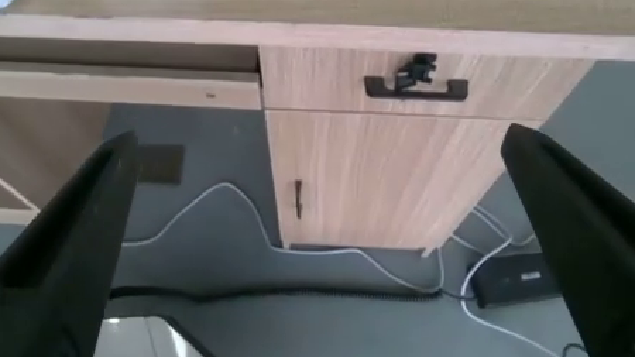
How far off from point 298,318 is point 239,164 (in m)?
0.382

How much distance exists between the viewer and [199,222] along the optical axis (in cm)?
103.5

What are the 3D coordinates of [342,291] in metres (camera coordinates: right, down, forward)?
(0.050, 0.240, 0.991)

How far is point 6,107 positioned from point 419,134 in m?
0.701

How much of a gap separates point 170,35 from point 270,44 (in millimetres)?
91

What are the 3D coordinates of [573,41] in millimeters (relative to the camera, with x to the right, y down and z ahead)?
(218, -117, 405)

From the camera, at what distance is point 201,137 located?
1129mm

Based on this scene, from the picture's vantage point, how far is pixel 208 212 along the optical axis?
1.046 metres

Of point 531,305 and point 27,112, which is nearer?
point 27,112

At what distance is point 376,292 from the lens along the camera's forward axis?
0.995m

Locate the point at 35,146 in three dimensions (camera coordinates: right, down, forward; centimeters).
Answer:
(-54.3, -6.2, 84.4)

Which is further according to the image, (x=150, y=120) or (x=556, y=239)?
(x=150, y=120)

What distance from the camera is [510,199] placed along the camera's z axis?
1.135 m

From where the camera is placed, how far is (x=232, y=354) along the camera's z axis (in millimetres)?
927

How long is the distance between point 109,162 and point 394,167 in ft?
1.841

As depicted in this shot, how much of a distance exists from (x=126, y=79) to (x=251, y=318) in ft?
2.065

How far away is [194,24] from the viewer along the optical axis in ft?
1.283

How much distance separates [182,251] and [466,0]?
79.9cm

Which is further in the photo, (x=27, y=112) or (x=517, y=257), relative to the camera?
(x=517, y=257)

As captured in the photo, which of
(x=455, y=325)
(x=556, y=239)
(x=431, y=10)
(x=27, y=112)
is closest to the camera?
(x=556, y=239)

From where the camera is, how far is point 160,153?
1108 millimetres

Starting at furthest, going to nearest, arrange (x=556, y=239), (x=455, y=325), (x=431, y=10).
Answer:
(x=455, y=325)
(x=431, y=10)
(x=556, y=239)

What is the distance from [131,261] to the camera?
99.4 centimetres
